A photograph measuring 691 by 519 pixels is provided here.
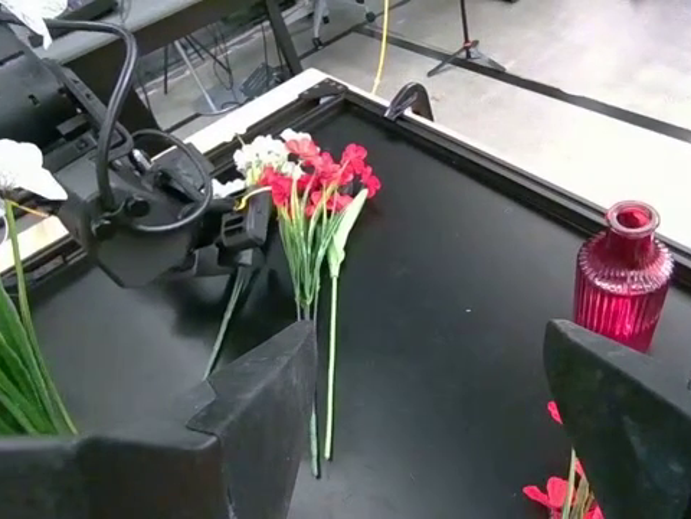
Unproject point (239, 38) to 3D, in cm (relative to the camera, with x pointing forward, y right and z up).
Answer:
(325.1, -71.1, 150.5)

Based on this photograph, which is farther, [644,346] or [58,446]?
[644,346]

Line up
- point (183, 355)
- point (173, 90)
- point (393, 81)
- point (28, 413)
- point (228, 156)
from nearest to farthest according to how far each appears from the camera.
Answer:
point (28, 413)
point (183, 355)
point (228, 156)
point (393, 81)
point (173, 90)

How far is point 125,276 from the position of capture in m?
0.325

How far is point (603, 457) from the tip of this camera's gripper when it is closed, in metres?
0.041

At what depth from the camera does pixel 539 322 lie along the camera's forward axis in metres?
0.375

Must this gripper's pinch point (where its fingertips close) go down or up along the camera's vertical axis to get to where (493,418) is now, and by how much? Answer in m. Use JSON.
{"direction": "down", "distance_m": 0.100}

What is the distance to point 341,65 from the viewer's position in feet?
8.983

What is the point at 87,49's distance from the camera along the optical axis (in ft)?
2.633

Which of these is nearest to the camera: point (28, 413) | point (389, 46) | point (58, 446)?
point (58, 446)

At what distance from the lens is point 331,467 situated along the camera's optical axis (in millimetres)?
350

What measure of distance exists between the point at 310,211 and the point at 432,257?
0.141m

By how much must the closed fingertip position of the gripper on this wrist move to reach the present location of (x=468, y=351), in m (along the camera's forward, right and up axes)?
(0.271, 0.080, -0.058)

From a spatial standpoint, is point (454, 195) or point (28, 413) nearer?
point (28, 413)

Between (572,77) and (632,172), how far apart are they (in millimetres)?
714

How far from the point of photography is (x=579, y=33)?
89.02 inches

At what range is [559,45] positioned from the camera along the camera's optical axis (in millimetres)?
2241

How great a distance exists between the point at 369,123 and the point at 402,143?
0.079 metres

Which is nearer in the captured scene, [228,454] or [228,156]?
[228,454]

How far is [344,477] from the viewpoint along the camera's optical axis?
1.121ft

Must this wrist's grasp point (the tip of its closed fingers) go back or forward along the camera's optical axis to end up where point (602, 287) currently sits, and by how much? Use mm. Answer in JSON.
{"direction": "forward", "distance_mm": 178}

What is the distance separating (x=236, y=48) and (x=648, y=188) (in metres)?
2.776

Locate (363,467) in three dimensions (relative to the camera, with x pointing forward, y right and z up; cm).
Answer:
(34.2, 1.4, -15.3)

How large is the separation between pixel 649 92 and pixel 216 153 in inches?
74.41

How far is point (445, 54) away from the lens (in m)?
2.502

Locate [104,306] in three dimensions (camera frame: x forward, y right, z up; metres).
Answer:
(0.560, -0.272, -0.053)

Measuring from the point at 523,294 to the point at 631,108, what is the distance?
1.805 meters
